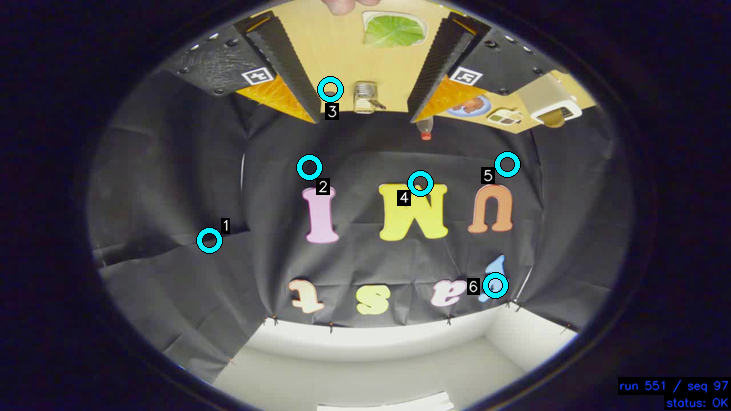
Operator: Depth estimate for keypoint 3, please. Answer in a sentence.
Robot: Its depth is about 0.551 metres.
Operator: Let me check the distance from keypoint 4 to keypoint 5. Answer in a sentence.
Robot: The distance is about 0.589 metres.
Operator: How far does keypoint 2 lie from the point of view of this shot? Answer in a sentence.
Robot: I'd estimate 0.868 metres.
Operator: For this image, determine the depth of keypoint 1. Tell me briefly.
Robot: Depth: 0.572 metres.
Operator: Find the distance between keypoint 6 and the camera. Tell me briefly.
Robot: Around 0.855 metres.
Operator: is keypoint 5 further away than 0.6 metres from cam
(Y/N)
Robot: Y
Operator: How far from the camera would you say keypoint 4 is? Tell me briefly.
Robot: Around 0.860 metres.
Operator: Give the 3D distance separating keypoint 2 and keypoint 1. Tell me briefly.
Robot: Roughly 0.626 metres in a straight line.
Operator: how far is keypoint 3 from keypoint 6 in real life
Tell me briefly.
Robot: roughly 1.565 metres
